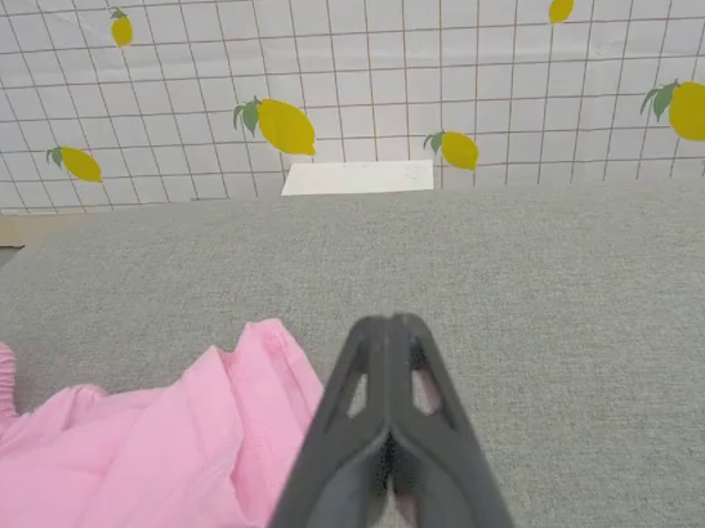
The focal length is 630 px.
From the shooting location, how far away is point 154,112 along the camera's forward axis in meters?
0.900

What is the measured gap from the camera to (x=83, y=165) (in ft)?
3.140

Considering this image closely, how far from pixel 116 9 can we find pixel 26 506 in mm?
742

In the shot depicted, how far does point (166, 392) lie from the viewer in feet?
0.845

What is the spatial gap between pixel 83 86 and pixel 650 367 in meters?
0.839

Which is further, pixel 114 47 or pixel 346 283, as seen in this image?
pixel 114 47

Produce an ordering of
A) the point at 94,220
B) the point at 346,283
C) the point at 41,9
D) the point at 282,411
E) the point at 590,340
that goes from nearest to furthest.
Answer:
1. the point at 282,411
2. the point at 590,340
3. the point at 346,283
4. the point at 94,220
5. the point at 41,9

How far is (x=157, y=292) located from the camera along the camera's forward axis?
369 millimetres

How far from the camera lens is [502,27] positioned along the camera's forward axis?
79.6 cm

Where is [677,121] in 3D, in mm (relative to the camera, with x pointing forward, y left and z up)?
(843, -428, 190)

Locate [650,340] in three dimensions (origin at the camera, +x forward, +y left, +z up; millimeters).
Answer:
(290, -136, -35)

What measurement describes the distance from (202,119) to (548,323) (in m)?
0.706

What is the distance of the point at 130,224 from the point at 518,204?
10.37 inches

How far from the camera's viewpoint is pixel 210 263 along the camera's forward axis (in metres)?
0.387

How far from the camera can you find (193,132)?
91.3 cm

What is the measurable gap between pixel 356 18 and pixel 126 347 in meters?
0.601

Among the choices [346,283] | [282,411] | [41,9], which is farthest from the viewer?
[41,9]

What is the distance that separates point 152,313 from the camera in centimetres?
35.2

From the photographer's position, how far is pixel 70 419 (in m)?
0.266

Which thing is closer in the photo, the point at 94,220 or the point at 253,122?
the point at 94,220

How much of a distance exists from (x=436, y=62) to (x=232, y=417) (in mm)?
684

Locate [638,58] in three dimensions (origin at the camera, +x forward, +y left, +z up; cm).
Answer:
(80.1, -35.7, 25.9)

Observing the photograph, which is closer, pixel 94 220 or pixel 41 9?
pixel 94 220
